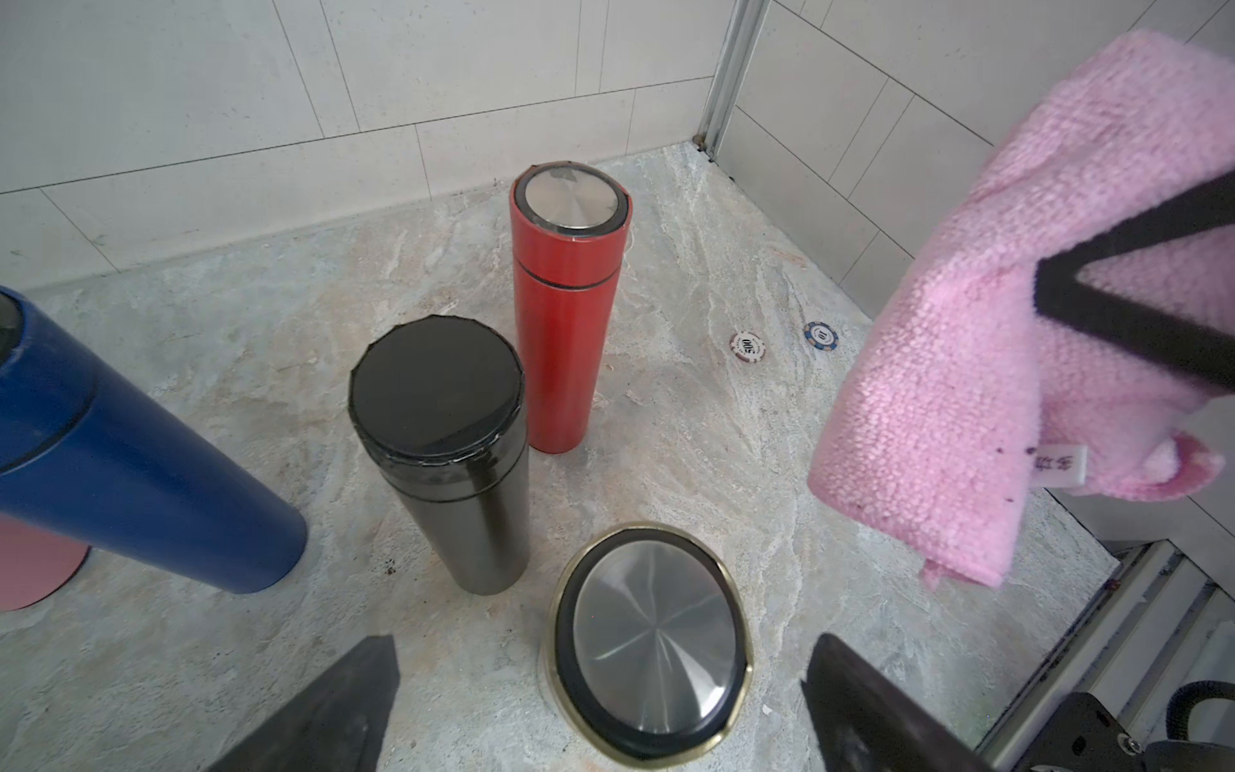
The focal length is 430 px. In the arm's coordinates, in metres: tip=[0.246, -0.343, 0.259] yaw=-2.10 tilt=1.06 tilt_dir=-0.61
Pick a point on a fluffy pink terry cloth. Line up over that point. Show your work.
Fluffy pink terry cloth: pixel (975, 381)
Spot straight below the gripper: (580, 664)
Offset right in the picture ≈ 0.121 m
Offset up in the picture ≈ 0.071 m
Picture right, in the arm's axes = (cos(yaw), sin(yaw)) = (cos(-2.10), sin(-2.10)) = (-0.505, -0.863)
Picture up, in the arm's axes = (-sin(yaw), cos(yaw)) = (0.863, -0.505)
Move = offset right × picture right + offset up × picture up = 0.121 × (-0.505, -0.863) + 0.071 × (0.863, -0.505) = (0.000, -0.140) m
Goal = tip + move = (0.246, -0.343) + (0.000, -0.140) = (0.246, -0.483) m
Length of the move = √(0.000² + (-0.140)²) = 0.140 m
Lined up already (within 0.02 m)? 0.140 ≥ 0.02, so no
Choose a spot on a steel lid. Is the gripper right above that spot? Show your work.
Steel lid: pixel (568, 197)
Spot straight below the gripper: (580, 664)
Offset right in the picture ≈ -0.012 m
Offset up in the picture ≈ 0.195 m
Picture right, in the arm's axes = (cos(yaw), sin(yaw)) = (cos(-2.10), sin(-2.10)) = (-0.505, -0.863)
Picture up, in the arm's axes = (-sin(yaw), cos(yaw)) = (0.863, -0.505)
Move = offset right × picture right + offset up × picture up = -0.012 × (-0.505, -0.863) + 0.195 × (0.863, -0.505) = (0.174, -0.088) m
Goal = tip + move = (0.246, -0.343) + (0.174, -0.088) = (0.420, -0.431) m
Length of the move = √(0.174² + (-0.088)²) = 0.195 m
Lined up (within 0.02 m)? 0.195 ≥ 0.02, so no
